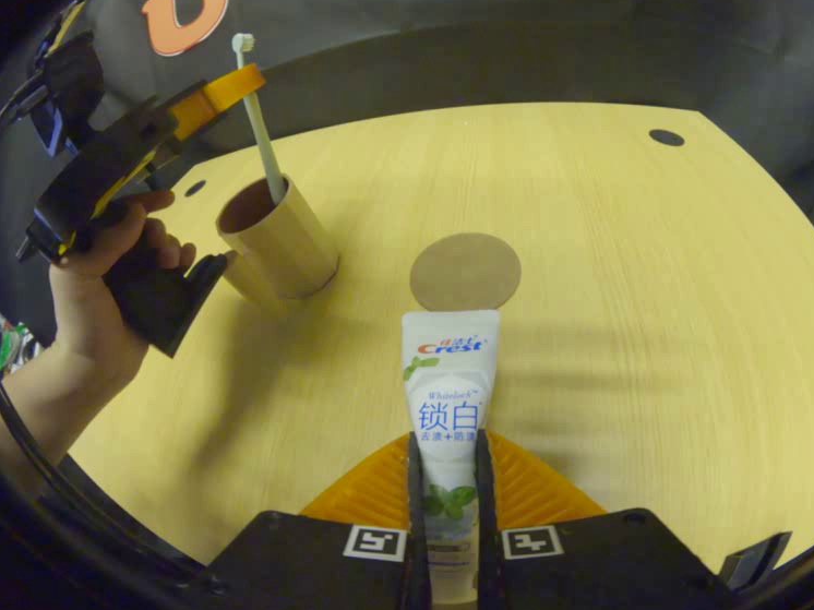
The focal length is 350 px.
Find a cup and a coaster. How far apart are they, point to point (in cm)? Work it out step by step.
Cup: pixel (275, 234), depth: about 25.4 cm
Coaster: pixel (465, 275), depth: about 30.2 cm
Difference across the image: about 15.8 cm
Depth difference = 30.2 - 25.4 = 4.8 cm
Total distance = sqrt(difference across the image^2 + depth difference^2) = sqrt(15.8^2 + 4.8^2) = 16.5 cm
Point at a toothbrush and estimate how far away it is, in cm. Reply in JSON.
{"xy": [271, 166], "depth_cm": 23.8}
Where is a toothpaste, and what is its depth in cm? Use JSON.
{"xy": [450, 337], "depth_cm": 16.6}
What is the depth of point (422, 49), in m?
0.439
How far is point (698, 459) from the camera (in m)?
0.170
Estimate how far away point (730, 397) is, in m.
0.190
